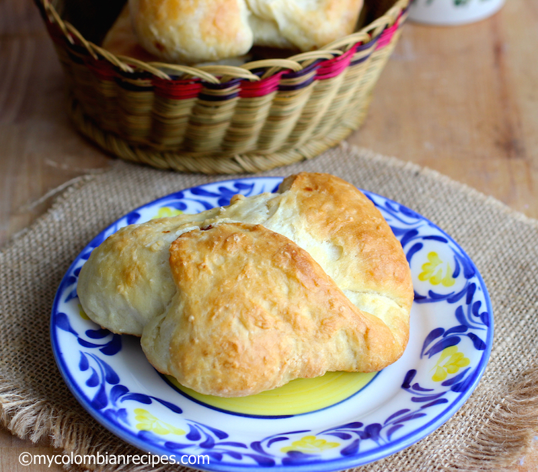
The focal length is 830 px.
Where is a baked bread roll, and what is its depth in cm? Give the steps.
Pixel: (258, 289)
Edges: (81, 299), (409, 278)
Size in the image = √((409 - 81)² + (299 - 278)²) = 329 px
Actual size ≈ 13.0 cm
Depth = focal length · actual size / size in the image = 830 · 13.0 / 329 = 32.8 cm
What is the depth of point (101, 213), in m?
0.453
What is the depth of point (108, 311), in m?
0.340
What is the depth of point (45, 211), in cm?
46.2
